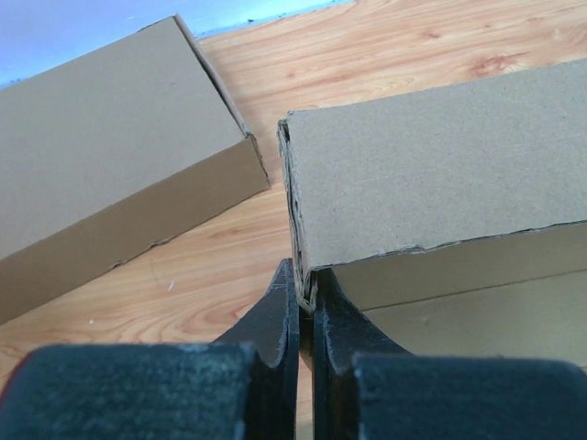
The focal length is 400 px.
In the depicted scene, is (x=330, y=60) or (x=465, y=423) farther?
(x=330, y=60)

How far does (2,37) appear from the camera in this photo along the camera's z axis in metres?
0.453

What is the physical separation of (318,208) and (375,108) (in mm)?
47

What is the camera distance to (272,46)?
42.8cm

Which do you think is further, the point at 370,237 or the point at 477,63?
the point at 477,63

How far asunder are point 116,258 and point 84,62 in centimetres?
18.2

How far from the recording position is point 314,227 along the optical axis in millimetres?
110

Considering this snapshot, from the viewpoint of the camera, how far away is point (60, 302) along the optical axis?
0.314 metres

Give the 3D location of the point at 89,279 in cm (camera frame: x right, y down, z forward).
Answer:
(-16.1, 4.7, 31.8)

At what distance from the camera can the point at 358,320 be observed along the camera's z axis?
0.091 meters

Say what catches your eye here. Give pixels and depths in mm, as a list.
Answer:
- closed box [71, 202]: 282 mm

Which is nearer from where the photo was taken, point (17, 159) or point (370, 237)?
point (370, 237)

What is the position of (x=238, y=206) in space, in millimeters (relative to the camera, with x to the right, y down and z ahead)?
(-45, -11, 332)

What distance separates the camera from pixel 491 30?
1.274ft

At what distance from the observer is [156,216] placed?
300mm

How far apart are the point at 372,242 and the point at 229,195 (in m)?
0.227

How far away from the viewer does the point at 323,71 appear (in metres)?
0.397

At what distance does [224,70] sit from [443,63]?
0.728 ft
